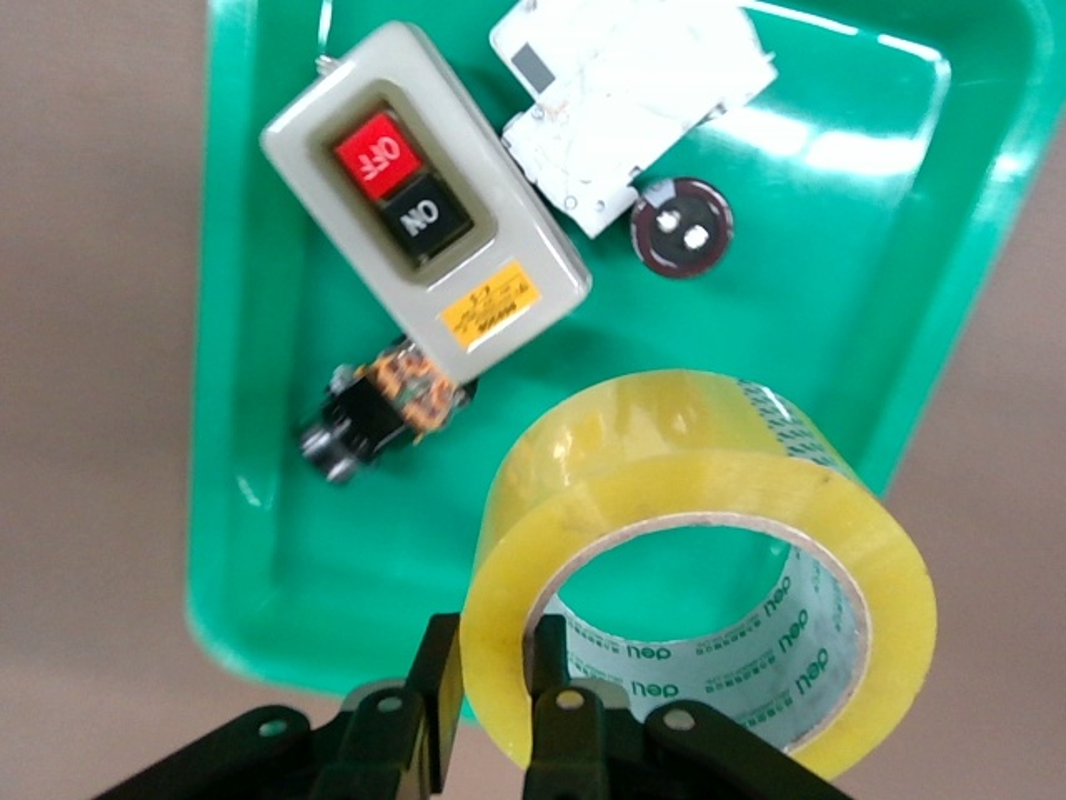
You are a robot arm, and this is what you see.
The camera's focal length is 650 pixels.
camera-nearest of the tape at <820, 667> and the green tray at <875, 174>: The tape.
the switch box at <387, 150> long side: 3.7 inches.
Euclidean distance the switch box at <387, 150> to the green tray at <875, 174>: 6.7 inches.
width of the switch box at <387, 150>: 2.2 inches.
